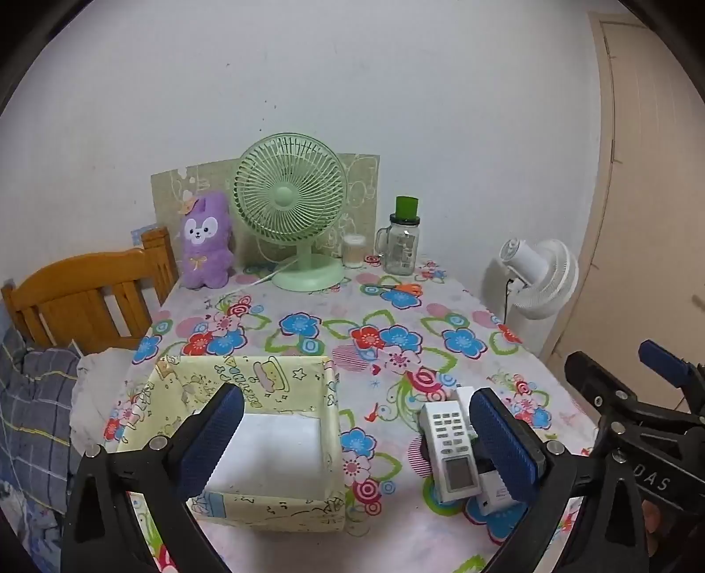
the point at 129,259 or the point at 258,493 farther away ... the point at 129,259
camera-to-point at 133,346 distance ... 629 millimetres
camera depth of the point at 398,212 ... 604 millimetres
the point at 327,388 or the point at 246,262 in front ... the point at 327,388
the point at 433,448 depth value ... 240 millimetres
